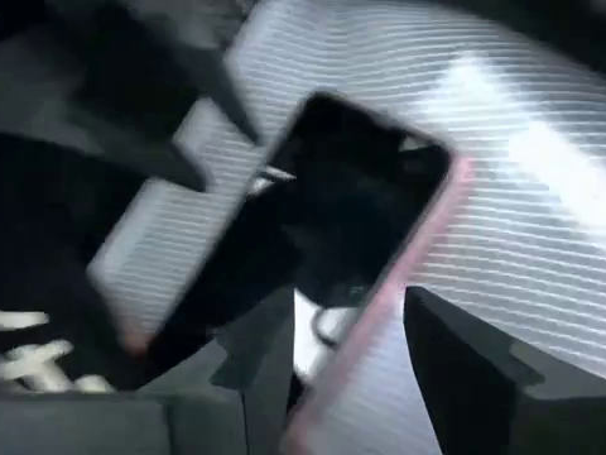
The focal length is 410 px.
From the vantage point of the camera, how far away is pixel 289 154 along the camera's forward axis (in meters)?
0.17

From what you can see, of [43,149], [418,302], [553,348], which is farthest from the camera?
[43,149]

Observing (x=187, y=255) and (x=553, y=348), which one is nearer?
(x=553, y=348)

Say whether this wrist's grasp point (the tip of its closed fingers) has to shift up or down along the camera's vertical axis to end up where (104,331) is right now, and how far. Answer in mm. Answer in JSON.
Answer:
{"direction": "down", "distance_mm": 25}

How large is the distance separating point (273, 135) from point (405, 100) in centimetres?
5.6

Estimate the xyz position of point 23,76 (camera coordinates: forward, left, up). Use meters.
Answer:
(0.111, 0.076, 0.041)

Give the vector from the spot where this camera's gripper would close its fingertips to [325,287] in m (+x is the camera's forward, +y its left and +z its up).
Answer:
(0.043, 0.003, -0.003)

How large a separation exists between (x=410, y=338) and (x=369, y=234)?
0.189 ft

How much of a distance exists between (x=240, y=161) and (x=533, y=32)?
0.409 ft

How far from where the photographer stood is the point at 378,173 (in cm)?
15.6

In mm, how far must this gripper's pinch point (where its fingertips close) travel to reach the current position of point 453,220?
60

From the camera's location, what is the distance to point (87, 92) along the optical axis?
0.13 m

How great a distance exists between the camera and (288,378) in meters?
0.09

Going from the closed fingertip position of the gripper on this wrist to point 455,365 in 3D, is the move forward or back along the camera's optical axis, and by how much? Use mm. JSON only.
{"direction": "back", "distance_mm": 33}

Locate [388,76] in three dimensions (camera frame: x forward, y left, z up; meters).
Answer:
(0.166, -0.035, 0.061)

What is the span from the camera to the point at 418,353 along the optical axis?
0.09 meters

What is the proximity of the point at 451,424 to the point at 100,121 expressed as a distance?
122 millimetres

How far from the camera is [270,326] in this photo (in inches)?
3.12

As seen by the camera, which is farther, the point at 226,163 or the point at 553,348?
the point at 226,163

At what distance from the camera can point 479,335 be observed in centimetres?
7.5

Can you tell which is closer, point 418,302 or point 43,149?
point 418,302

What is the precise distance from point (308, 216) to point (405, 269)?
0.04m

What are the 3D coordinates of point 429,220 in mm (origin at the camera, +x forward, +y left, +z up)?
(146, -46, 2)

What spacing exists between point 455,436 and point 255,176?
124 mm

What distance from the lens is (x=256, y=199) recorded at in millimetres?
170

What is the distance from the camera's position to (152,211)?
0.19 metres

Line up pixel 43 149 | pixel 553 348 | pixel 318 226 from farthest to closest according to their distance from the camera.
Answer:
pixel 43 149, pixel 318 226, pixel 553 348
